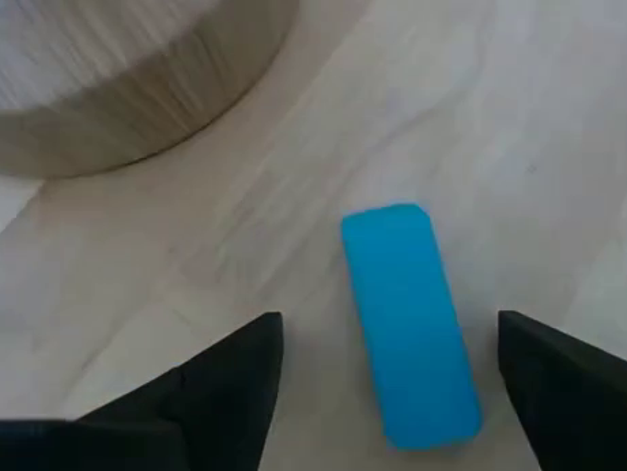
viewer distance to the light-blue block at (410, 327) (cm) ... 10
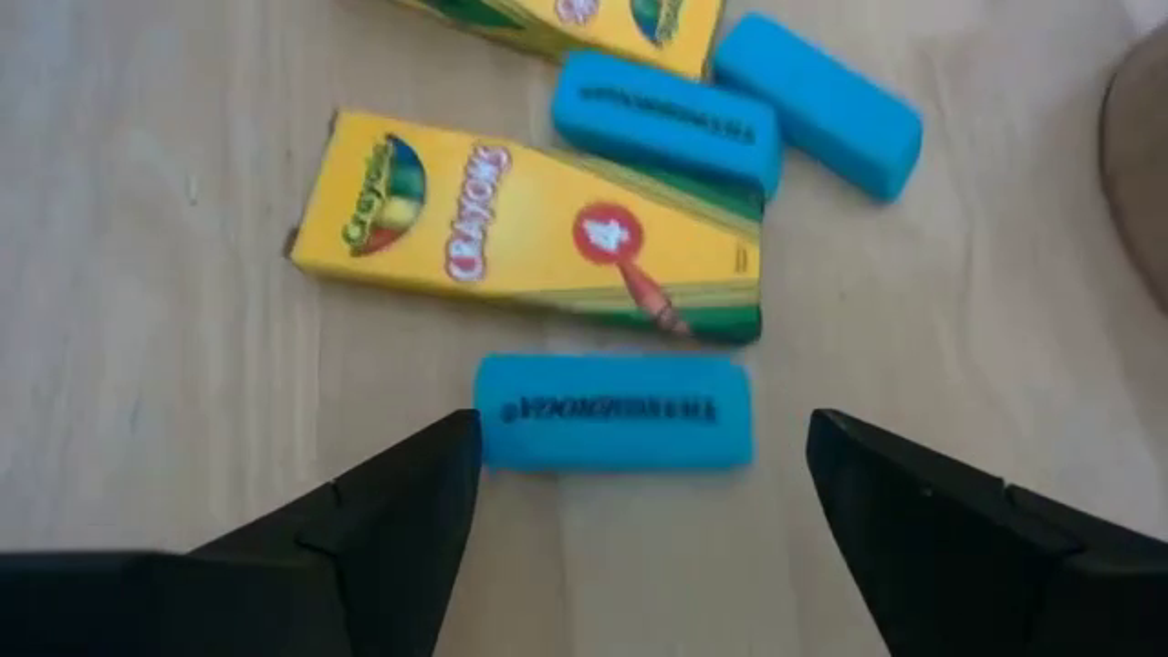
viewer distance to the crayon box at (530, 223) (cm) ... 13
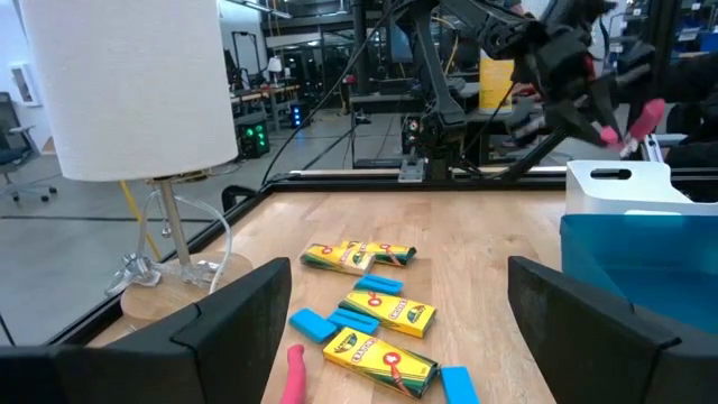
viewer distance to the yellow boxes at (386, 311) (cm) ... 37
